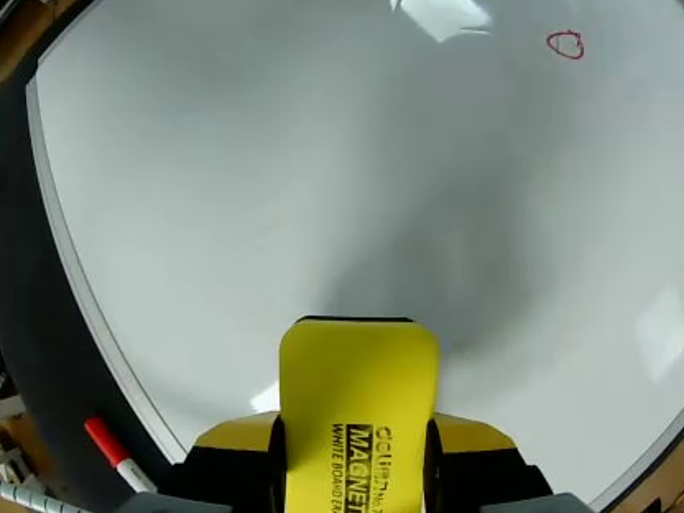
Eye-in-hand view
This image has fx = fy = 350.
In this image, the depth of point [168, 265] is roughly 17 cm.
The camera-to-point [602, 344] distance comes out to 15 cm.
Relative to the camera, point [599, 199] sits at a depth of 15 cm.
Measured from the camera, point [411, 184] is 16 cm away.
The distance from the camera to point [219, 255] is 17 cm.
